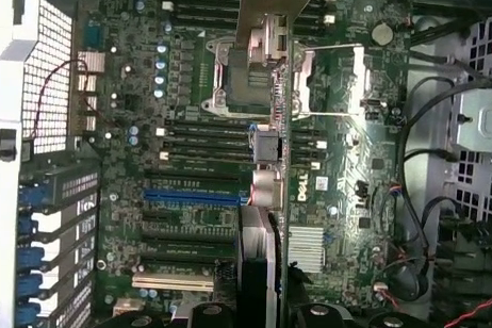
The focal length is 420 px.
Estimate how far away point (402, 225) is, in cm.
41.1
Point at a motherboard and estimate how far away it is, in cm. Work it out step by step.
Location: (181, 102)
Edge pixels: (87, 143), (394, 143)
Span in the image = 394 - 87 = 307 px
Real span ~ 29.0 cm
Depth = focal length * real span / span in the image = 420 * 29.0 / 307 = 39.7 cm
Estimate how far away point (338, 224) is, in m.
0.40
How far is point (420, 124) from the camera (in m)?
0.41
